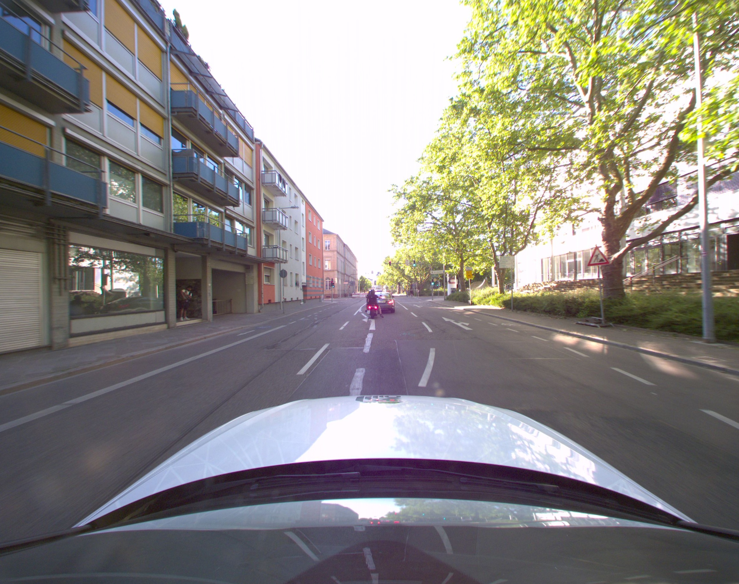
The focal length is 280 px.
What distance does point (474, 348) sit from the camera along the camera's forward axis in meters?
7.20

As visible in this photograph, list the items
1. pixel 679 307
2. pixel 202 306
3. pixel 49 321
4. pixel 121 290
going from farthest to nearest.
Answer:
pixel 202 306 → pixel 121 290 → pixel 679 307 → pixel 49 321

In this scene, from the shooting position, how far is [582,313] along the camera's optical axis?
461 inches

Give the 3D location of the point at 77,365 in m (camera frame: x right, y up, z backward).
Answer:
(-6.62, -1.66, -6.16)

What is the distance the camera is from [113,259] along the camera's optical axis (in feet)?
35.8

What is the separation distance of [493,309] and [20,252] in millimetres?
21686

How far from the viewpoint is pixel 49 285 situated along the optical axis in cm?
742

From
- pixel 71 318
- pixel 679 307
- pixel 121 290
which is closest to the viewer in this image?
pixel 71 318

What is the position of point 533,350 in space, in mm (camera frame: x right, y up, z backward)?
(3946, -1479, -6859)

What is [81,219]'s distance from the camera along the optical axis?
7.69 m

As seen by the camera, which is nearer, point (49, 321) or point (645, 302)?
point (49, 321)

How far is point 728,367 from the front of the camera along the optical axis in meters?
5.23

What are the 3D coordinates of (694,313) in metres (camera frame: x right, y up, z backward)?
(9.17, -0.66, -7.92)

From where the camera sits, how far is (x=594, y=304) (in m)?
11.2

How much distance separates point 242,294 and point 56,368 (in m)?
14.0

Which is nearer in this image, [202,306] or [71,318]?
[71,318]

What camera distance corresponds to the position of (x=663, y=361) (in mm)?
5969

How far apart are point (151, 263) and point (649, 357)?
1659cm

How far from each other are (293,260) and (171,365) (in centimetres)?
2217

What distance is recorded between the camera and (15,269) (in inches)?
267

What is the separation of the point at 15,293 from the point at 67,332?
1.50 m

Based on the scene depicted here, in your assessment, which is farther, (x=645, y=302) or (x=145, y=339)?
(x=645, y=302)

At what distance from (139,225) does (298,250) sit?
20666 mm
